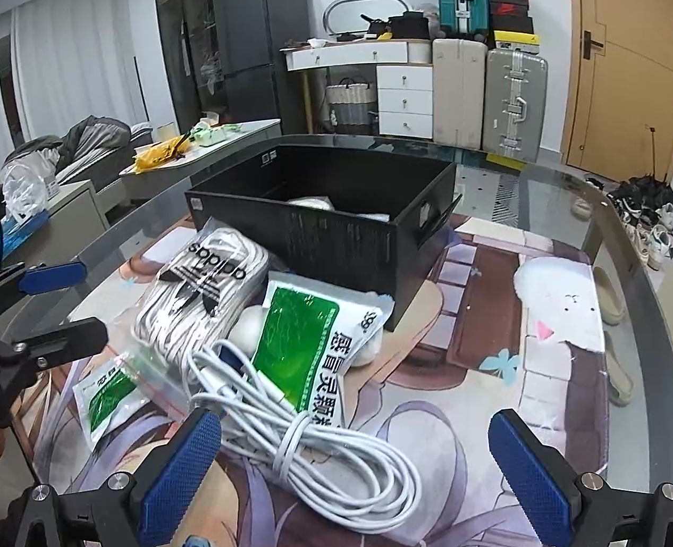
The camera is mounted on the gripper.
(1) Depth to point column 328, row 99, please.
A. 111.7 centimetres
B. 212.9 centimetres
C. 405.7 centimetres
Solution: B
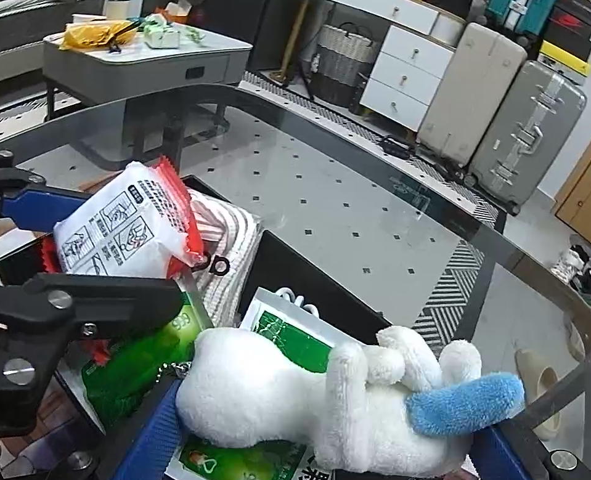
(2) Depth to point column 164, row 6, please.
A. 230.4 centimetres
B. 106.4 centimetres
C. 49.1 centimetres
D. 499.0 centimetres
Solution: A
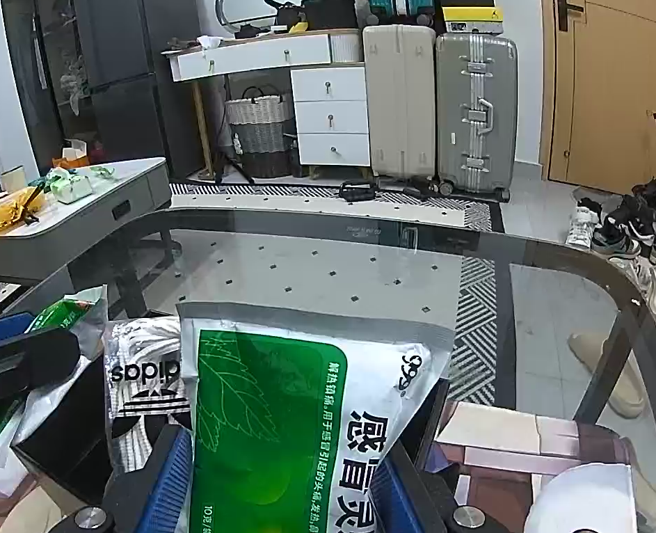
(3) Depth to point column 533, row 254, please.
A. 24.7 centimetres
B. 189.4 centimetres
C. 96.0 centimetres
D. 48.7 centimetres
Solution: D
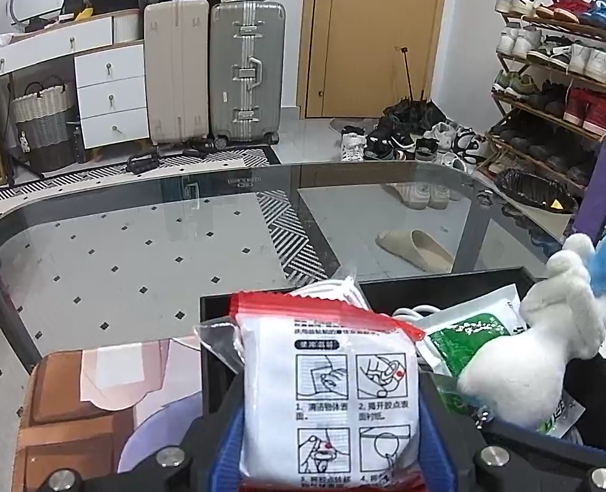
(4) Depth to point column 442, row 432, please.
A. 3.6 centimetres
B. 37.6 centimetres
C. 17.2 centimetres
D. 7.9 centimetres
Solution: D
